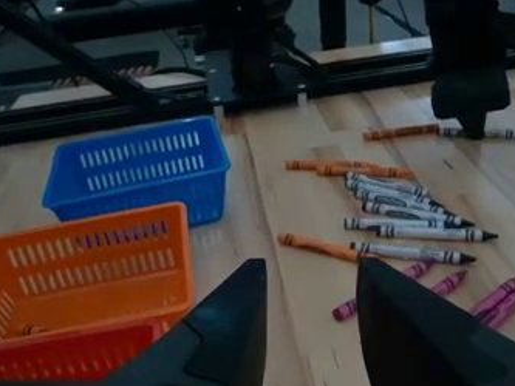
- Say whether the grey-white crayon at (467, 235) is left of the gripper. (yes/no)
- No.
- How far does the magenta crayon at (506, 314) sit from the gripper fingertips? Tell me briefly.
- 26.5 cm away.
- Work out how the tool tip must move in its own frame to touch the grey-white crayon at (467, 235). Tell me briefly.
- It's 14.9 cm right, 11.4 cm down and 25.9 cm forward.
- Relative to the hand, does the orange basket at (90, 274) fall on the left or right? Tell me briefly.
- Confirmed: left.
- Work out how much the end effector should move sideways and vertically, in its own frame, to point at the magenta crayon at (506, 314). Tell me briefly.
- Move the gripper 14.6 cm right and 13.1 cm down.
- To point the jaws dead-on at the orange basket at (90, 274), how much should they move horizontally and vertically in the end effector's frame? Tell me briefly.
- Move 14.2 cm left and 13.8 cm down.
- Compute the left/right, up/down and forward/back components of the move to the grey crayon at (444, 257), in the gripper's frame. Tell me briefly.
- You'd move 12.4 cm right, 12.1 cm down and 23.7 cm forward.
